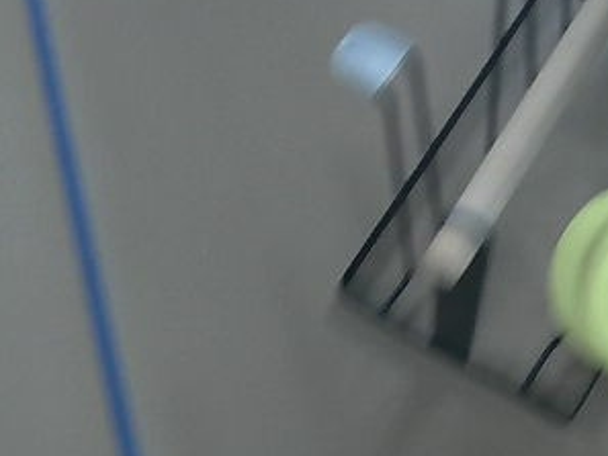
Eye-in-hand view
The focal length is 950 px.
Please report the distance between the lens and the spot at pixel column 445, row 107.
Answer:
49.4 cm
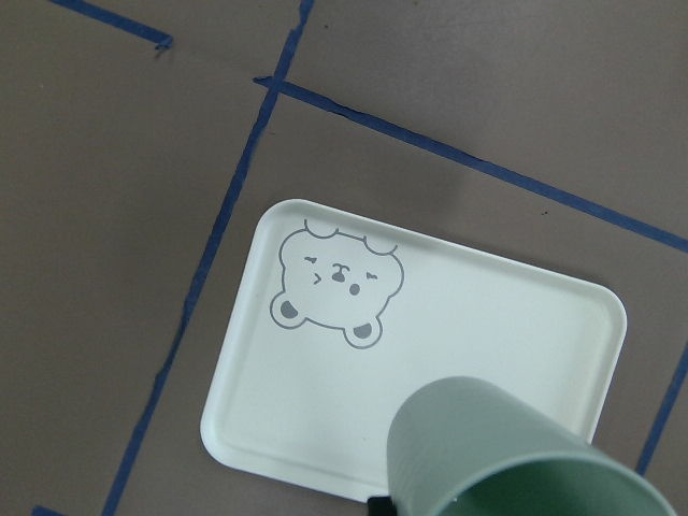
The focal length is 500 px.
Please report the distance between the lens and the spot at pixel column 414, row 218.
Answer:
40.5 cm
